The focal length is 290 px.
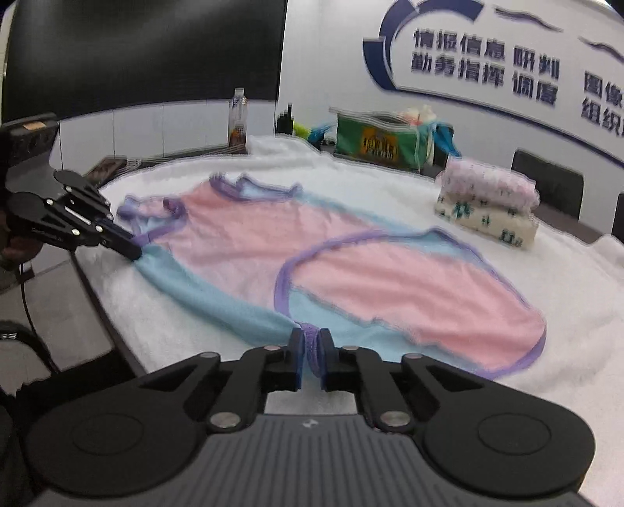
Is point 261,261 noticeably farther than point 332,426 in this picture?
Yes

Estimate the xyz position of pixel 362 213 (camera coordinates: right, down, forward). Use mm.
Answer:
(72, -72, 397)

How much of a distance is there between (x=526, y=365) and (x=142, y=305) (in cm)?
30.9

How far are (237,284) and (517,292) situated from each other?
0.291 m

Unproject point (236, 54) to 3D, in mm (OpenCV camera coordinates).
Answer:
(-641, -1809, 1964)

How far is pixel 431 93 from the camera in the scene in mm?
2171

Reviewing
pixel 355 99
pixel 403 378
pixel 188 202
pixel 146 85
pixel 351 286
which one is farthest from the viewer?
pixel 355 99

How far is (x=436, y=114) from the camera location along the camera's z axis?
2.233 metres

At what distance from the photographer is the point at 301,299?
230 mm

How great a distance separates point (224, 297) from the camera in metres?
0.214

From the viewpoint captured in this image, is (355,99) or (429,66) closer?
(429,66)

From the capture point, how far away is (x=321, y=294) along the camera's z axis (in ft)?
0.776

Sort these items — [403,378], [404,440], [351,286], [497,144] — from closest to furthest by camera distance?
[404,440] < [403,378] < [351,286] < [497,144]

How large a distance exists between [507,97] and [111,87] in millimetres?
3052

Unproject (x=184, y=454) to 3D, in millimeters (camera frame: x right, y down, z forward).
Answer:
(-24, 36, 43)

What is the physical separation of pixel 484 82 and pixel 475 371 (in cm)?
272.7

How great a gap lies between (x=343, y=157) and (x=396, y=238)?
60.3cm

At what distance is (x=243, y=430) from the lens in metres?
0.051

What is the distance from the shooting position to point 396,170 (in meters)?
0.794

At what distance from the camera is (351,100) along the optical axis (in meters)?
2.654

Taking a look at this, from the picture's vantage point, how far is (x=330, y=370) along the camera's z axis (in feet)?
0.300

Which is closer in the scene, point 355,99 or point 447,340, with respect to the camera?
point 447,340

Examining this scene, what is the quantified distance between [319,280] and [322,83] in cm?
320.9
